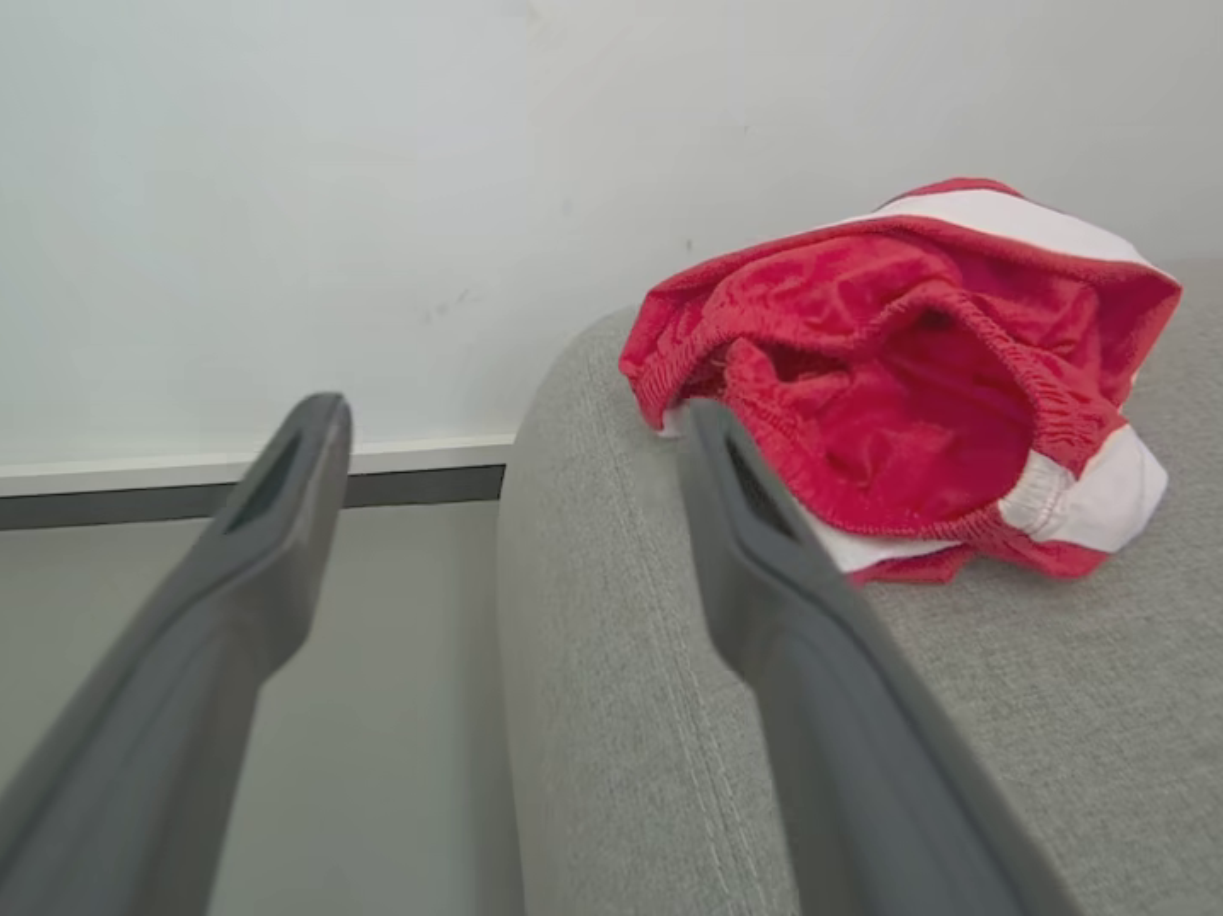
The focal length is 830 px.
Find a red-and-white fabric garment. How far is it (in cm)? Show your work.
Location: (915, 339)
Edges: (629, 379), (1133, 379)
Size in the image = 1133 - 629 = 504 px
Actual size ≈ 16.6 cm
Distance = focal length × actual size / size in the image = 830 × 16.6 / 504 = 27.3 cm
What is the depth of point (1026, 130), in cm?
62.9
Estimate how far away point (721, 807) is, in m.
0.22
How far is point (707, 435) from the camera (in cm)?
9.8
